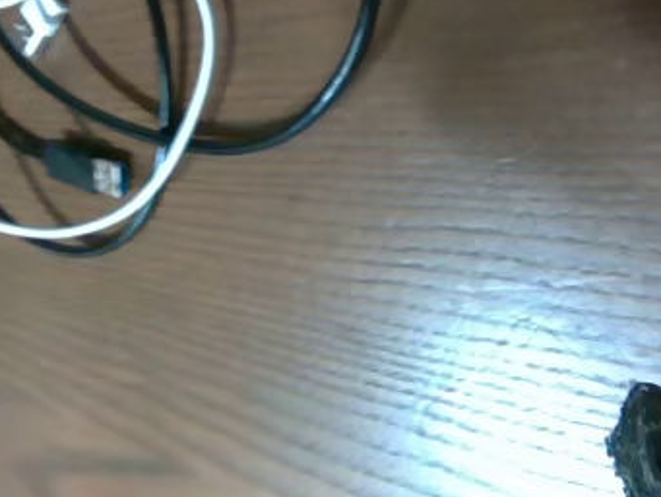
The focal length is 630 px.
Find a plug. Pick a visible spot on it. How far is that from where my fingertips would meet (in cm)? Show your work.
Where the fingertips would meet: pixel (281, 459), depth ≈ 9.5 cm
Plug: pixel (84, 162), depth ≈ 22.3 cm
Ahead = object depth - fingertip depth = 22.3 - 9.5 = 12.8 cm
Right of the fingertips ≈ -7.0 cm
Down from the fingertips ≈ -5.8 cm
Distance = √(ahead² + right² + down²) = √(12.8² + (-7.0)² + (-5.8)²) = 15.7 cm
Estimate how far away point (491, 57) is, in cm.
14.3
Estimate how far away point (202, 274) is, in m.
0.207
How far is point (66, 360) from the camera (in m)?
0.260
